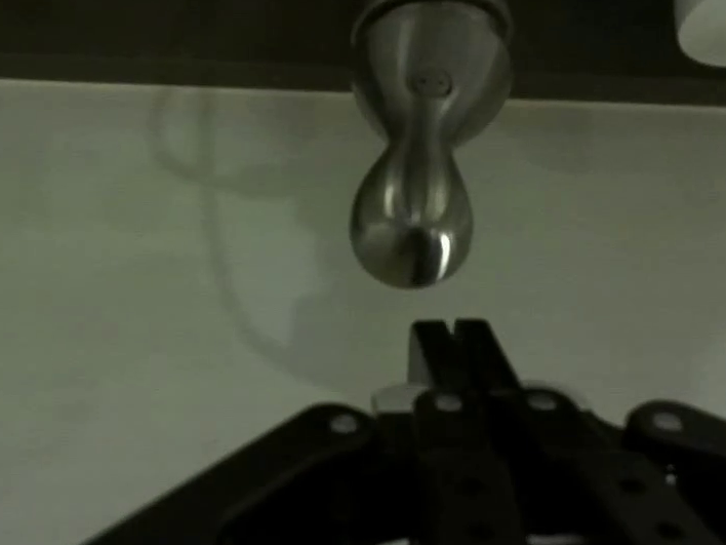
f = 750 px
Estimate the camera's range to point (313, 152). approximately 34.9 cm
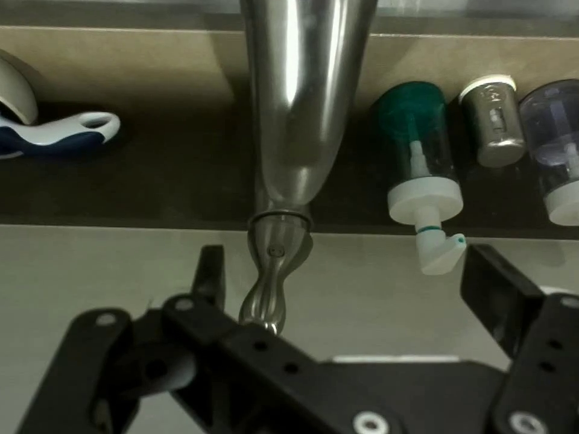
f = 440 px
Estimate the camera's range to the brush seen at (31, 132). approximately 37.7 cm
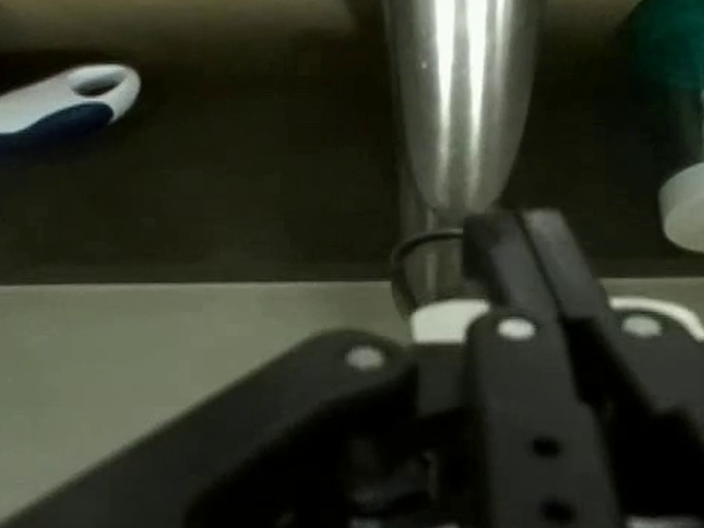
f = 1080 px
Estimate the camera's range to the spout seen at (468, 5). approximately 26.3 cm
